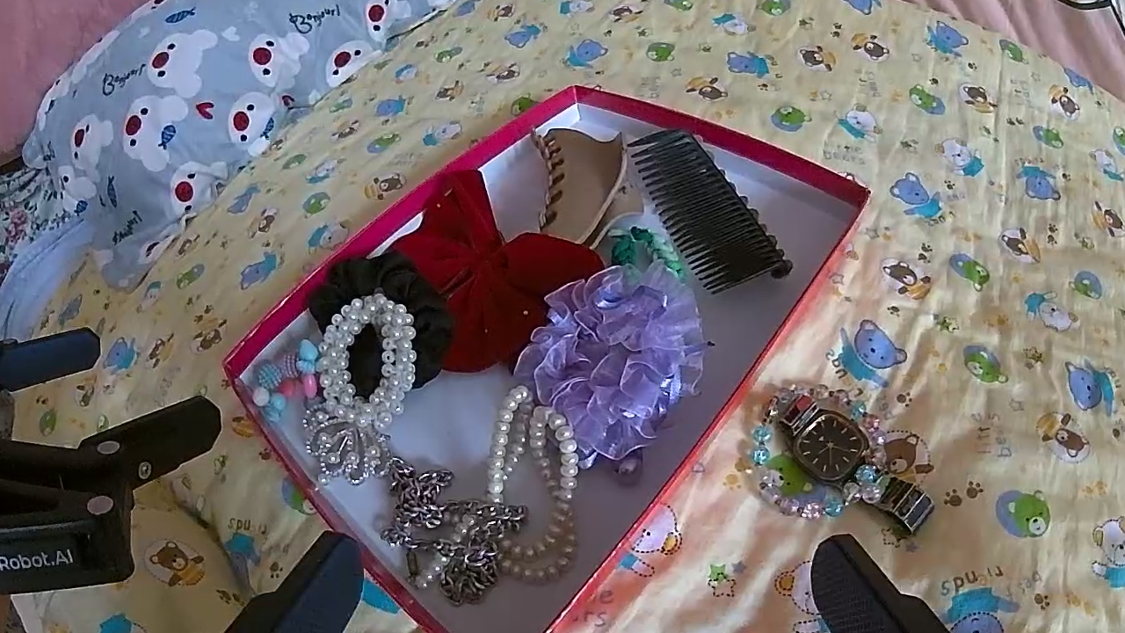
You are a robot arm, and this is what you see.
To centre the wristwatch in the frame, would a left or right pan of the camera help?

right

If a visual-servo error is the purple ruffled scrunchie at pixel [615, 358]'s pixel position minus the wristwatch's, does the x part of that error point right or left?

left

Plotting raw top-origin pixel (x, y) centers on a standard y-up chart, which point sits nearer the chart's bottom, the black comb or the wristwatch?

the black comb

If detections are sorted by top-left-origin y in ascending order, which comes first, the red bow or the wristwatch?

the red bow

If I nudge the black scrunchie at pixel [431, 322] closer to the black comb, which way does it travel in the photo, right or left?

right

